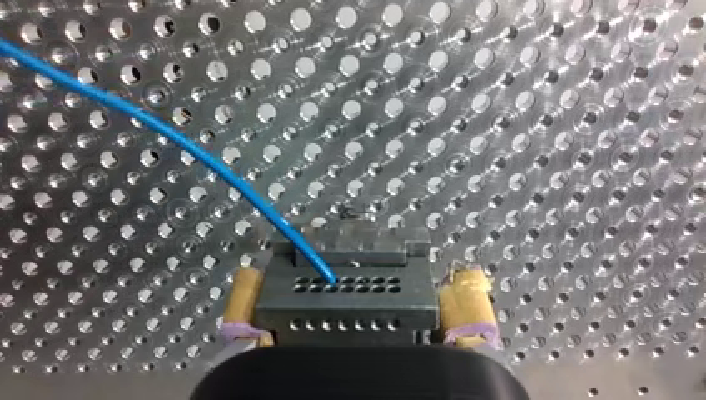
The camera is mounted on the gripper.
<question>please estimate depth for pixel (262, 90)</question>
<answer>9.6in</answer>
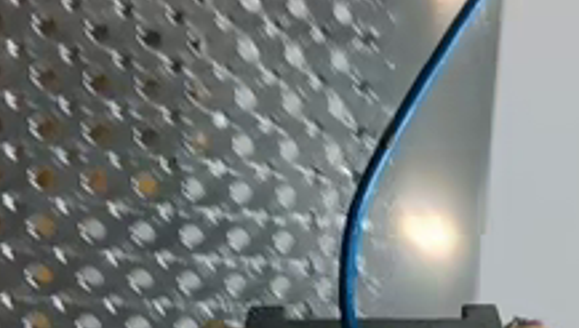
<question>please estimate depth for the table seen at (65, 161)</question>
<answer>13.6in</answer>
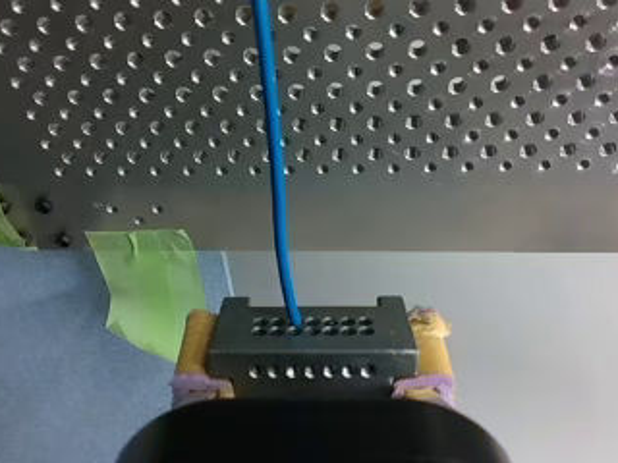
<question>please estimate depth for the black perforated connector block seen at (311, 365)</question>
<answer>4.1in</answer>
